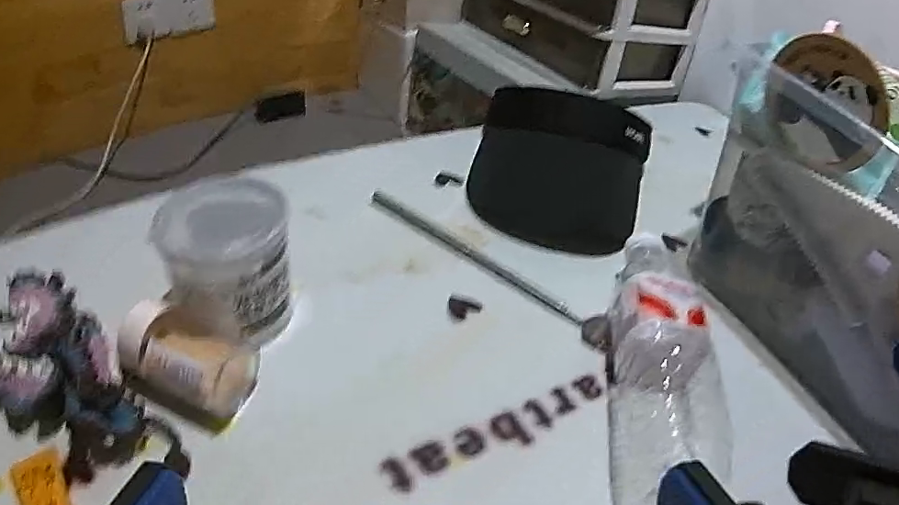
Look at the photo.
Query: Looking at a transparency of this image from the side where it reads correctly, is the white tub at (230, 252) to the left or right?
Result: Left.
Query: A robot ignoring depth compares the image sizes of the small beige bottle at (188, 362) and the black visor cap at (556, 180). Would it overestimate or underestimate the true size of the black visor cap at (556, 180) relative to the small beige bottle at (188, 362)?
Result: Underestimate.
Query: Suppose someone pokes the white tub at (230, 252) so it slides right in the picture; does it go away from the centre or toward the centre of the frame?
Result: Toward the centre.
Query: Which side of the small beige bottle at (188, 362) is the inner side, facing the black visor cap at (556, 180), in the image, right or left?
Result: Right.
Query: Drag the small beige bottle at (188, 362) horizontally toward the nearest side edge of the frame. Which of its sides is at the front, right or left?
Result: Left.
